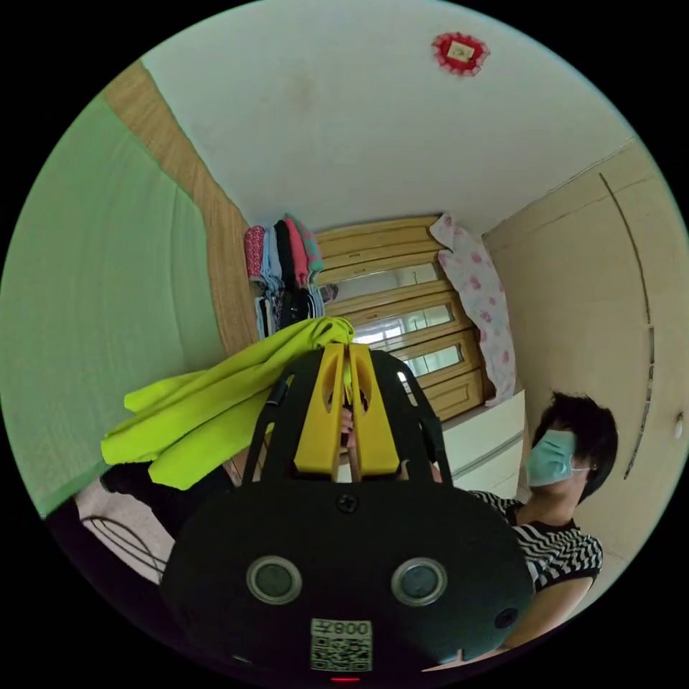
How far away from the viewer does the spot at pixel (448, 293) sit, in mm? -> Maybe 1595 mm.
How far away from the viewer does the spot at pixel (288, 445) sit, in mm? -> Maybe 67 mm.
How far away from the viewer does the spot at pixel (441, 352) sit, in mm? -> Maybe 1623 mm.
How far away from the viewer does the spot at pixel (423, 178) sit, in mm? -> Maybe 1019 mm.
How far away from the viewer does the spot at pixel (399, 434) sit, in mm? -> Maybe 71 mm.
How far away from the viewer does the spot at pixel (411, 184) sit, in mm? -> Maybe 1077 mm.
